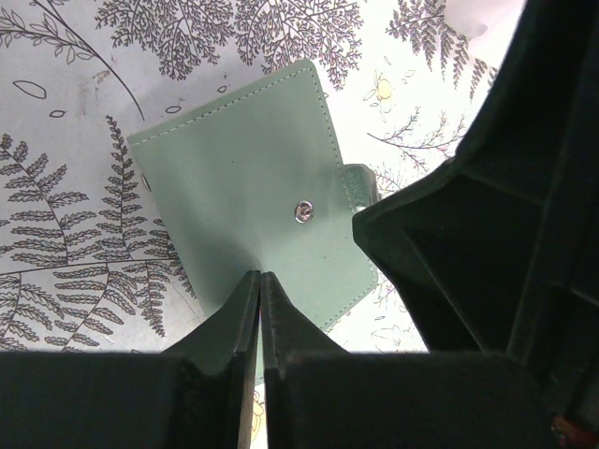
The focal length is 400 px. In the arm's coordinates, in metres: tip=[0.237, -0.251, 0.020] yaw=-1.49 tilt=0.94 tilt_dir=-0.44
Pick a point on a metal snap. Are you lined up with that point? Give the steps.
Metal snap: pixel (304, 210)
Spot straight below the gripper: (260, 279)
Offset right in the image ≈ 0.019 m
Offset up in the image ≈ 0.026 m
Image right, in the arm's axes = (cos(yaw), sin(yaw)) = (cos(-1.49), sin(-1.49)) = (0.081, -0.997)
Image up, in the arm's axes = (-sin(yaw), cos(yaw)) = (0.997, 0.081)
Move = offset right · image right + offset up · image up = 0.019 · (0.081, -0.997) + 0.026 · (0.997, 0.081) = (0.027, -0.017) m
New position = tip + move = (0.237, -0.251) + (0.027, -0.017) = (0.264, -0.268) m
Distance to move = √(0.027² + (-0.017)²) = 0.032 m
Lined up (within 0.02 m)? 0.032 ≥ 0.02, so no
